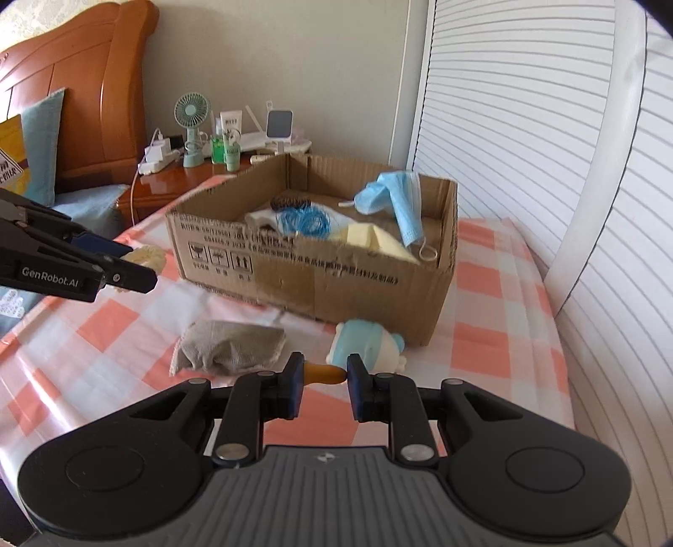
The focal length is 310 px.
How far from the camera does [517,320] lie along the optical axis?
0.28 meters

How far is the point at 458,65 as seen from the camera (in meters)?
0.58

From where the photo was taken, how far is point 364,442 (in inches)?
7.41

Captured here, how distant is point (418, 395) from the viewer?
80 mm

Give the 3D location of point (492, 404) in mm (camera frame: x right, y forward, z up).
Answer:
(45, 72, -31)

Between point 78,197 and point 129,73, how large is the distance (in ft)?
1.27

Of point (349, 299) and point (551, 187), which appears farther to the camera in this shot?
point (551, 187)

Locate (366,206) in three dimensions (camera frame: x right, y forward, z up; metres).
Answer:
(0.050, 0.375, 0.100)

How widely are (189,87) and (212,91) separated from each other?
0.273 feet

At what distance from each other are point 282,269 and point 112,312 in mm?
188

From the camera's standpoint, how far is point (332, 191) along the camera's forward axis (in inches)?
17.92

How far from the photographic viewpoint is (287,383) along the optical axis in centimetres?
9.4

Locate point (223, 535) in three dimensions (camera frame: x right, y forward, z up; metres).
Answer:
(-0.016, 0.035, -0.038)

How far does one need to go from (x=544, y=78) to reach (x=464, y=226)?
30.1 centimetres

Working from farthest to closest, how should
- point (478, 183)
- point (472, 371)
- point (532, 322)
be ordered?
point (478, 183) > point (532, 322) > point (472, 371)

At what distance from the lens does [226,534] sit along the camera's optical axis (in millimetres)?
35

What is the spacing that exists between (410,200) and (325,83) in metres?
0.76

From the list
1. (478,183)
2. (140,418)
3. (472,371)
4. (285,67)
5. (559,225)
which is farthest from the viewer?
(285,67)

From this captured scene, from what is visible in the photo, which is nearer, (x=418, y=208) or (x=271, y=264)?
(x=271, y=264)

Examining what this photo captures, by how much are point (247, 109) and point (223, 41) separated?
257 millimetres

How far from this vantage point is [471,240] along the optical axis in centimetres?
39.9

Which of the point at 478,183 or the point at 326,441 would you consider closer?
the point at 326,441

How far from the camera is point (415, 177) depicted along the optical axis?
337 mm
